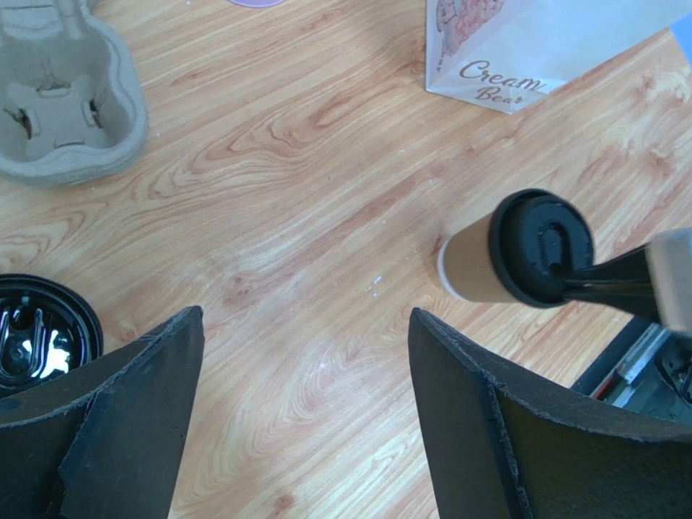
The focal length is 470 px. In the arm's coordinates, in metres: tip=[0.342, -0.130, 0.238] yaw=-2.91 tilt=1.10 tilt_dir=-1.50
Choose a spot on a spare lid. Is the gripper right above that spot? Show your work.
Spare lid: pixel (4, 344)
Where the gripper would land: (212, 343)
Offset right in the image ≈ -0.122 m
Offset up in the image ≈ -0.006 m
Image right, in the arm's axes = (cos(yaw), sin(yaw)) = (cos(-2.91), sin(-2.91)) = (-0.973, -0.230)
Image up, in the arm's axes = (-sin(yaw), cos(yaw)) = (0.230, -0.973)
Move = offset right × image right + offset up × image up = -0.122 × (-0.973, -0.230) + (-0.006) × (0.230, -0.973) = (0.117, 0.034) m
Target = tip + move = (0.342, -0.130) + (0.117, 0.034) = (0.459, -0.096) m
Length of the move = √(0.117² + 0.034²) = 0.122 m
Lined up (within 0.02 m)? 0.122 ≥ 0.02, so no
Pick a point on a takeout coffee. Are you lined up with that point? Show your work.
Takeout coffee: pixel (471, 259)
Where the gripper would land: (212, 343)
Offset right in the image ≈ 0.184 m
Offset up in the image ≈ 0.067 m
Image right, in the arm's axes = (cos(yaw), sin(yaw)) = (cos(-2.91), sin(-2.91)) = (-0.973, -0.230)
Image up, in the arm's axes = (-sin(yaw), cos(yaw)) = (0.230, -0.973)
Move = offset right × image right + offset up × image up = 0.184 × (-0.973, -0.230) + 0.067 × (0.230, -0.973) = (-0.164, -0.108) m
Target = tip + move = (0.342, -0.130) + (-0.164, -0.108) = (0.178, -0.238) m
Length of the move = √((-0.164)² + (-0.108)²) = 0.196 m
Lined up (within 0.02 m)? 0.196 ≥ 0.02, so no
